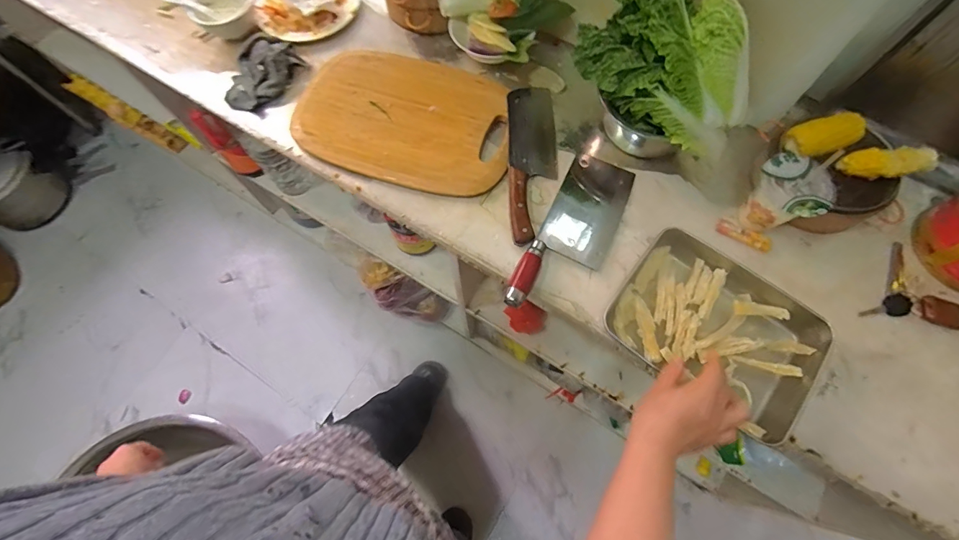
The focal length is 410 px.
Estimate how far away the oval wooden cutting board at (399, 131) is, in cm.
67.2
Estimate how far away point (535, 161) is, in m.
0.628
